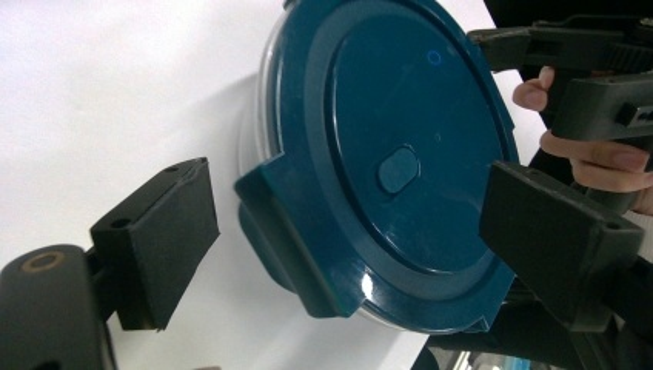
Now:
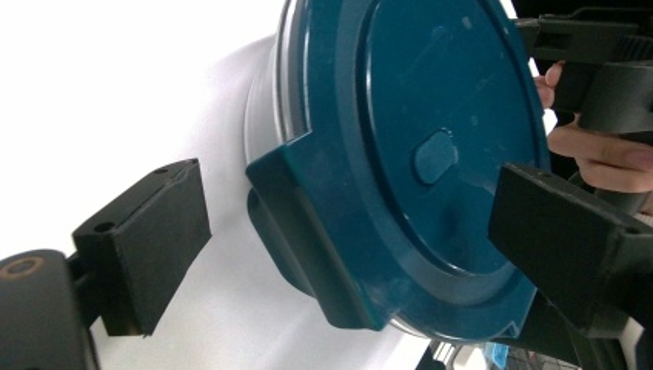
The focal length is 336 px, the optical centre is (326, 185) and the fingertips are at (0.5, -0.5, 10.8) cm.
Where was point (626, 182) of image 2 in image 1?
[613, 182]
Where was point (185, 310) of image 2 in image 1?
[189, 311]
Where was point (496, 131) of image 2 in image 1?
[463, 147]
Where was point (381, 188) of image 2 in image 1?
[348, 198]
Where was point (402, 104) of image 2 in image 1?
[366, 126]
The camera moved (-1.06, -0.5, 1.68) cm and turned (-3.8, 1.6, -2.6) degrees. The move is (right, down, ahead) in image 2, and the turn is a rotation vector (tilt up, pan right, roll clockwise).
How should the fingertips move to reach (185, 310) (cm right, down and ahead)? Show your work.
Match in image 1: (189, 311)
Lens distortion: small
Corrected for the turn = (189, 311) rotated by (3.8, -1.6, 2.6) degrees = (176, 281)
Shift in y = 281 - 310 = -29 px
Pixels from centre = 281 - 185 = 96 px
Depth = (focal length * move down - pixels from centre * move ahead) / shift = (336 * (-0.5) - 96 * 1.68) / (-29) = (-168 - 161.28) / (-29) = -329.28 / (-29) = 11.4 cm
Right of the camera = (x - centre x) * depth / focal length = (185 - 326) * 11.4 / 336 = -4.8 cm
Down from the camera = (y - centre y) * depth / focal length = (310 - 185) * 11.4 / 336 = 4.2 cm
From the fingertips = (right, down, depth) - fingertips = (-4.8, 4.2, 11.4) - (0.5, -0.5, 10.8) = (-5.3, 4.7, 0.6) cm
Between the fingers? no
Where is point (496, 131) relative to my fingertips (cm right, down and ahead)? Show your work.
Match in image 1: (463, 147)
Lens distortion: small
Corrected for the turn = (463, 147) rotated by (3.8, -1.6, 2.6) degrees = (455, 131)
Shift in x = 455 - 496 = -41 px
Pixels from centre = 455 - 326 = 129 px
Depth = (focal length * move right - pixels from centre * move ahead) / shift = (336 * (-1.06) - 129 * 1.68) / (-41) = (-356.16 - 216.72) / (-41) = -572.88 / (-41) = 14.0 cm
Right of the camera = (x - centre x) * depth / focal length = (496 - 326) * 14.0 / 336 = 7.1 cm
Down from the camera = (y - centre y) * depth / focal length = (131 - 185) * 14.0 / 336 = -2.2 cm
From the fingertips = (right, down, depth) - fingertips = (7.1, -2.2, 14.0) - (0.5, -0.5, 10.8) = (6.6, -1.7, 3.2) cm
Between the fingers? no
